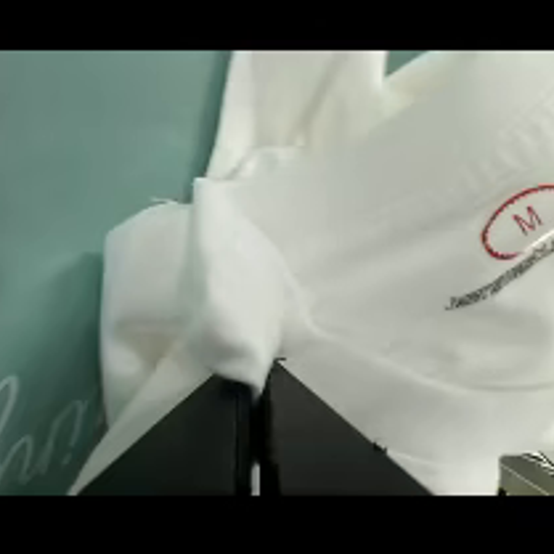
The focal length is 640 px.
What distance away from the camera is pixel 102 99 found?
0.167 metres

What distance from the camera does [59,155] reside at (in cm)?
16.0

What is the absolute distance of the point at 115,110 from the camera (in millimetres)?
172

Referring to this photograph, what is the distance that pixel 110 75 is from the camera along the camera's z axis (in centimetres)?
16.7

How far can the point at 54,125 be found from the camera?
15.7 centimetres

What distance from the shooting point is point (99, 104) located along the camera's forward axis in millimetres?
167

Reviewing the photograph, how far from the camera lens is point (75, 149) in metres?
0.164

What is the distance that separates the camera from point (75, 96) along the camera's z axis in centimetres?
16.0

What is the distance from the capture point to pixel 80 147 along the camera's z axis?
0.165 metres
